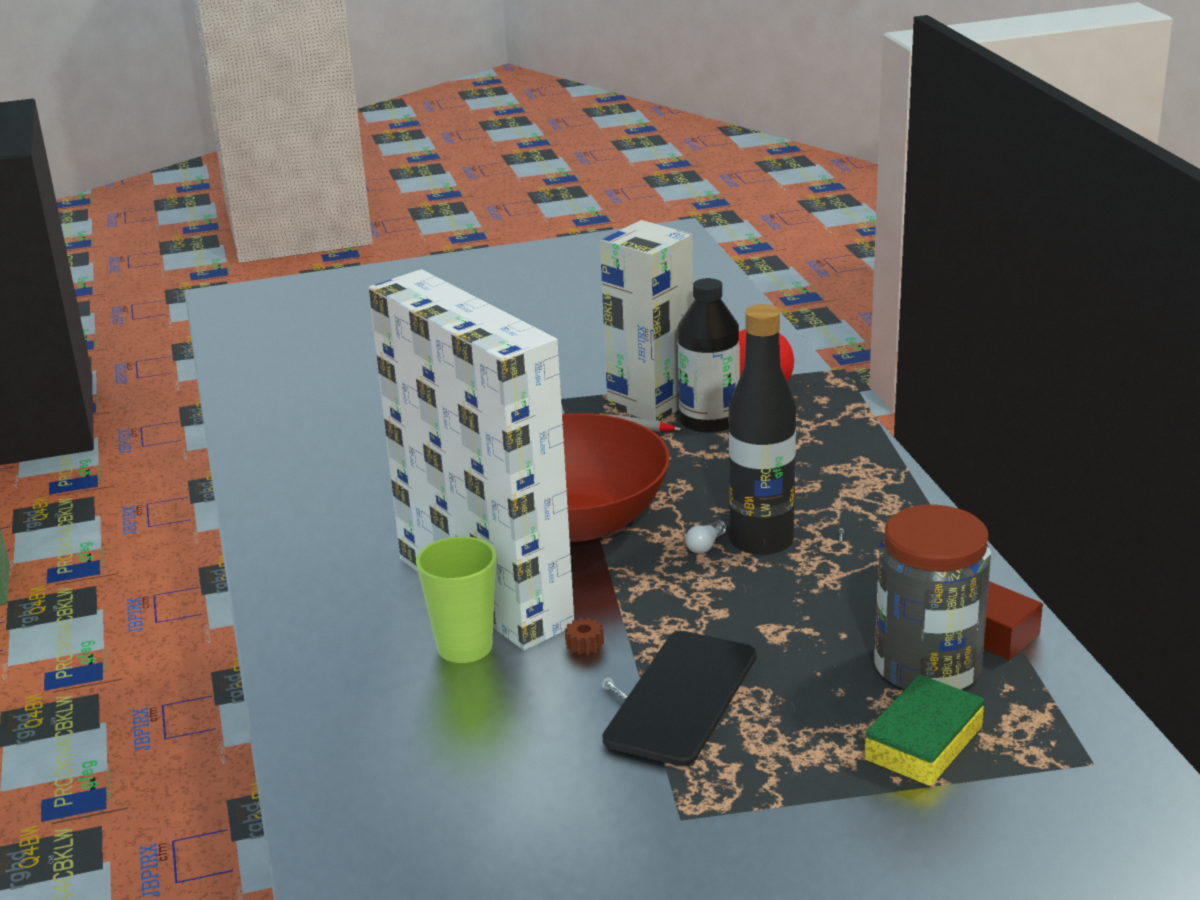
[INFO] estimated depth of the sponge at pixel (924, 729): 1.3m
[INFO] closer one (the spot at pixel (396, 721), the box at pixel (644, 316)): the spot at pixel (396, 721)
[INFO] the spot at pixel (821, 42) distance from viewpoint: 4.7m
[INFO] farther from viewpoint the cup at pixel (461, 597) vs the spot at pixel (1035, 353): the spot at pixel (1035, 353)
[INFO] camera-to-spot at pixel (1039, 206) distance: 2.0m
[INFO] the spot at pixel (403, 475) depth: 1.5m
[INFO] depth of the spot at pixel (670, 307): 1.8m
[INFO] Distance (the box at pixel (644, 316), the sponge at pixel (924, 729)): 0.6m
